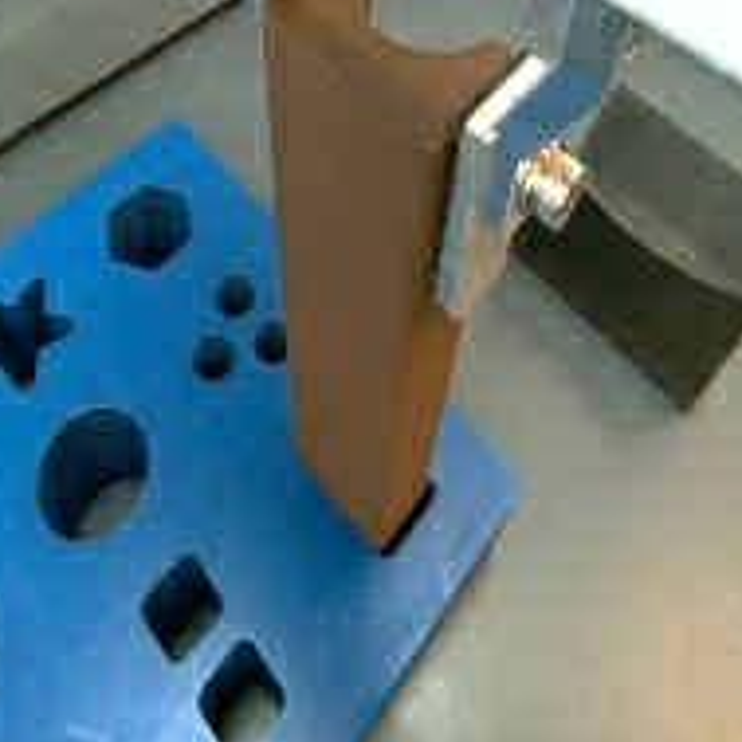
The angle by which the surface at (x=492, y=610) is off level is 0°.
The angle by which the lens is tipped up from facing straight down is 31°.
